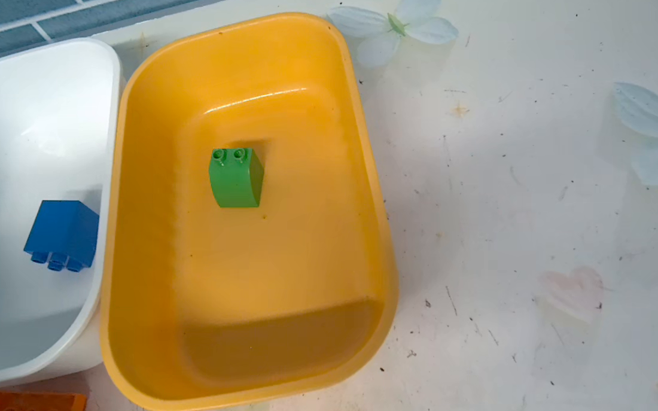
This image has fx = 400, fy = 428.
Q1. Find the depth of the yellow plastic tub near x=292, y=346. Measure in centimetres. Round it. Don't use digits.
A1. Twenty-six centimetres

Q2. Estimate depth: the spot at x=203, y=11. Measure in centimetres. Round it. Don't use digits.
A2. Forty-two centimetres

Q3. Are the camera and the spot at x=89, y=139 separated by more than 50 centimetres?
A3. No

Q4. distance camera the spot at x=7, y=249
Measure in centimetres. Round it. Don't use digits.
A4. Thirty-two centimetres

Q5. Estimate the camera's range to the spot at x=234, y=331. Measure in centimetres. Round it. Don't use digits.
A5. Twenty-seven centimetres

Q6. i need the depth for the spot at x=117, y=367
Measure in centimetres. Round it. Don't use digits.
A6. Twenty-one centimetres

